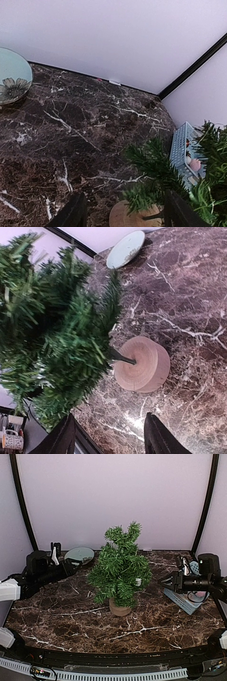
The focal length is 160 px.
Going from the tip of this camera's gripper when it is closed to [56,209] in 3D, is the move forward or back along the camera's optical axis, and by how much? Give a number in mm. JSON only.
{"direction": "forward", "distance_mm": 151}

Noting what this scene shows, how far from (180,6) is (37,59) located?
52.1 cm

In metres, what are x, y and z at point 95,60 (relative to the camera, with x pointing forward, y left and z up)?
(0.560, 0.065, 0.190)

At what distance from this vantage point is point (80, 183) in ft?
1.009

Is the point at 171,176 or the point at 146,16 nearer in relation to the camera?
the point at 171,176

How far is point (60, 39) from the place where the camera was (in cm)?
43.6

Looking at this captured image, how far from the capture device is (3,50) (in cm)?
35.0

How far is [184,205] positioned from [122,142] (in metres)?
0.399

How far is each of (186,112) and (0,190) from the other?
2.856ft

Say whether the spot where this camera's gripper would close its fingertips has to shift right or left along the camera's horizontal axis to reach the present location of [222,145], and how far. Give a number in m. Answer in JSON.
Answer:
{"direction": "right", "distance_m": 0.106}

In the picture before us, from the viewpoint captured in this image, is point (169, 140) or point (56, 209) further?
point (169, 140)

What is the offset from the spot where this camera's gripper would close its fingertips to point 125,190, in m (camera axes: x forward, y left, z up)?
(0.271, -0.021, -0.132)

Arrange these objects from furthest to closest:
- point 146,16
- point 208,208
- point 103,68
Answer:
point 103,68 > point 146,16 > point 208,208

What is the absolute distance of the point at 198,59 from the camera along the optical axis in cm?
75.9

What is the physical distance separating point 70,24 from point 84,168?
38.5 centimetres

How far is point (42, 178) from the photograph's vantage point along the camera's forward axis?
0.874ft

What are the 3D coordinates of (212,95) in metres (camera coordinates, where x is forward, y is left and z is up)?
(0.724, -0.508, 0.095)

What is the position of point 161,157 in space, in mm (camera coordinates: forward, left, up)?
(259, -81, -75)

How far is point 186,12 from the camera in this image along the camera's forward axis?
48.7 centimetres

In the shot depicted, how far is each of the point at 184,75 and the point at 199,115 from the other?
0.237 metres

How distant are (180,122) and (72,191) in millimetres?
736

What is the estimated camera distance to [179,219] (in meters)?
0.059

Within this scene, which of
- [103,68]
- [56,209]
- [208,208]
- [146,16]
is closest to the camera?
[208,208]

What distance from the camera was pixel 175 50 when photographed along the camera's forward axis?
2.145 ft

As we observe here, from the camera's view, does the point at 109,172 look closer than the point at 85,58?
Yes

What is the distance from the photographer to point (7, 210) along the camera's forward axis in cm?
19.0

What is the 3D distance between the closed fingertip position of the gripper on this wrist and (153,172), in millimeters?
175
